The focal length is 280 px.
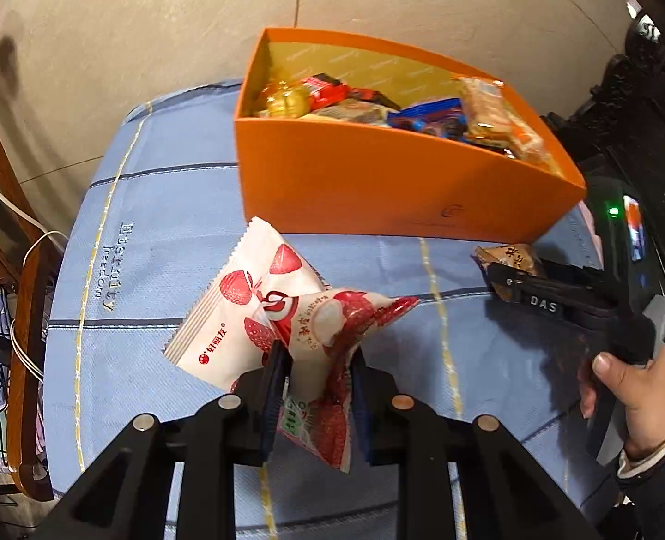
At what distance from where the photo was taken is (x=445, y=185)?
7.61 inches

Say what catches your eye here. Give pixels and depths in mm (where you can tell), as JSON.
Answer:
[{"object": "red-and-white lychee packet", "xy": [336, 345]}, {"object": "orange box", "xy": [387, 183], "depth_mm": 190}, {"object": "light blue cloth", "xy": [156, 205], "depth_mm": 232}, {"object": "wooden chair", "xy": [27, 298]}]

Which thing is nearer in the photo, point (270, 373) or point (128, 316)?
point (270, 373)

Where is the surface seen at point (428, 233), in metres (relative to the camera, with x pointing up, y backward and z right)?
(0.034, -0.256, 0.090)

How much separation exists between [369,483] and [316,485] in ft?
0.128

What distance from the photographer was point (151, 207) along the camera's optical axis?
23.0 cm

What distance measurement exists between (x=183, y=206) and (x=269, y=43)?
0.692 ft

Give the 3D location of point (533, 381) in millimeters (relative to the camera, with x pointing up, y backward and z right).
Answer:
(-109, -218, 206)

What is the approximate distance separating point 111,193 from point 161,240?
102mm

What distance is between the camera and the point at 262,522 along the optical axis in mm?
137

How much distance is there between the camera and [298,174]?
0.176m

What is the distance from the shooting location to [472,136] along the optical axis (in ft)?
0.677

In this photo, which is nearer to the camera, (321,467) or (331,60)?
(321,467)

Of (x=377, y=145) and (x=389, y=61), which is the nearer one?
(x=377, y=145)

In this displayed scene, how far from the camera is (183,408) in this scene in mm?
165

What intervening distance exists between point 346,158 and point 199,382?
0.182m

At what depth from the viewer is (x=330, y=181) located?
0.608 ft

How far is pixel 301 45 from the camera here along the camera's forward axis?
0.251 meters
